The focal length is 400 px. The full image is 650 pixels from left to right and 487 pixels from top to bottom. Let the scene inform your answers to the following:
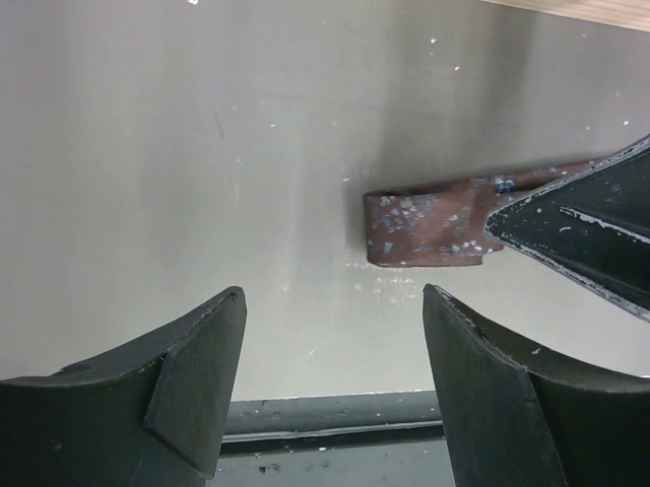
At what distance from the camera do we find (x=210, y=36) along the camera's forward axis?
20.1 centimetres

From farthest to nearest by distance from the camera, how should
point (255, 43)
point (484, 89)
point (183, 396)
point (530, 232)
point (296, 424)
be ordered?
point (296, 424)
point (484, 89)
point (255, 43)
point (530, 232)
point (183, 396)

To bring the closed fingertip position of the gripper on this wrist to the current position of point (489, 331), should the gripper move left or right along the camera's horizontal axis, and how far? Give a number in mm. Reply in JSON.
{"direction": "right", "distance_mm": 38}

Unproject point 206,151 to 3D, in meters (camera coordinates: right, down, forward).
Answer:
(-0.067, -0.050, 0.214)

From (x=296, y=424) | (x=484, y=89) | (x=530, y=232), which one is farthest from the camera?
(x=296, y=424)

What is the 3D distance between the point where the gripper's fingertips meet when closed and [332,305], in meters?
0.102

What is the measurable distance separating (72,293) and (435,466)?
27.0cm

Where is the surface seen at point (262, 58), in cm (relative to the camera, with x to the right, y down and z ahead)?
(-3.6, -9.8, 20.9)

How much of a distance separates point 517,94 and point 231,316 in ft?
0.721

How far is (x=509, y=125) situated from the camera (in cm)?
24.7

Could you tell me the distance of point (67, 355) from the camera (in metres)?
0.223

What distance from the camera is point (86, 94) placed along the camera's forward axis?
19.6 cm

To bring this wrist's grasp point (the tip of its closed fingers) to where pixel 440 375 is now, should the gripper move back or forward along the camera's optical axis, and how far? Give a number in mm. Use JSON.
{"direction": "back", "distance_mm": 25}

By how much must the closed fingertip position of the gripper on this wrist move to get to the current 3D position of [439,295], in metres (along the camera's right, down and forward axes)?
(0.035, -0.002, -0.020)

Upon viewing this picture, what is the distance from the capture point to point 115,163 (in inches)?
8.09

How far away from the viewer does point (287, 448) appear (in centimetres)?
26.6

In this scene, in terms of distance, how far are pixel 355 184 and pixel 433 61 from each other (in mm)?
83

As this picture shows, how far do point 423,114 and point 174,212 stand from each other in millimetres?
153

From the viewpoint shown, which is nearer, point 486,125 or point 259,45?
point 259,45

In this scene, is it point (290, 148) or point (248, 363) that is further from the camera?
point (248, 363)

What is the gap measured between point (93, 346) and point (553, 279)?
0.300 metres

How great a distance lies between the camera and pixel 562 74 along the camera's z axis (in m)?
0.246

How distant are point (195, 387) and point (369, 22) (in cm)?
20.4

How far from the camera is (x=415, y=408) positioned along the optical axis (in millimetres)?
286

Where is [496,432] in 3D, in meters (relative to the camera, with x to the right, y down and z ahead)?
(0.034, 0.039, 0.081)

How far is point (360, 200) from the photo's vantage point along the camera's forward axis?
23.7cm

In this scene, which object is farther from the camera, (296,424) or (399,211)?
(296,424)
